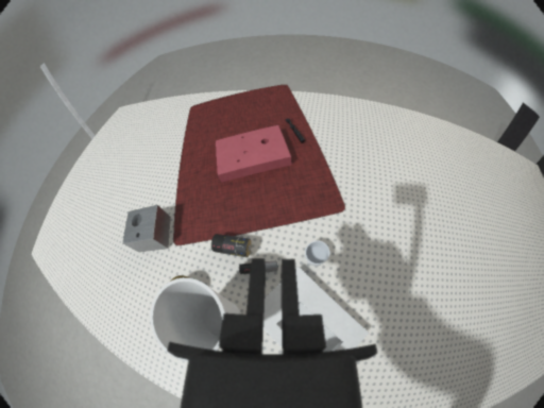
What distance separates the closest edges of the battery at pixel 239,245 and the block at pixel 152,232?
about 85 mm

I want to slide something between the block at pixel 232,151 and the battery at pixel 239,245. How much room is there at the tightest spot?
about 101 mm

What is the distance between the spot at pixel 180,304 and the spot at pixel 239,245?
about 105 mm

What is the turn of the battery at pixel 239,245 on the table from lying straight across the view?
about 10 degrees

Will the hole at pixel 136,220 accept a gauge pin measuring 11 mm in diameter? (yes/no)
yes

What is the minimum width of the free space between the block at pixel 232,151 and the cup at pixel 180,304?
about 188 mm

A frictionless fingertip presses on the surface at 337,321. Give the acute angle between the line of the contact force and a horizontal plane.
about 90 degrees

